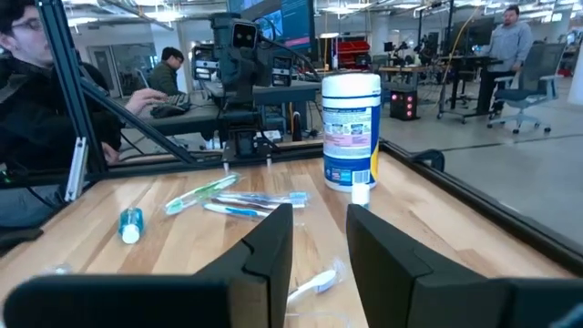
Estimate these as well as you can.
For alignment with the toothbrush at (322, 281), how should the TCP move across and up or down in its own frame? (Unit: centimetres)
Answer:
To center the toothbrush at (322, 281) on the tool axis, the gripper moves 2.4 cm to the right and 18.4 cm down.
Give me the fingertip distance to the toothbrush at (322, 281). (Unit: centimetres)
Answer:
roughly 25.1 cm
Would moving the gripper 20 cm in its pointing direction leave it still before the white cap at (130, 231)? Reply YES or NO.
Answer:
YES
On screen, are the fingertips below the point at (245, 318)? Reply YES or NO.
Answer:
NO.
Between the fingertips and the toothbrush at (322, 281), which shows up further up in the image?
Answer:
The fingertips are further up in the image.
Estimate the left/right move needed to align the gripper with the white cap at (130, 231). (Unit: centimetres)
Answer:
25.7 cm to the left to line up with the white cap at (130, 231).
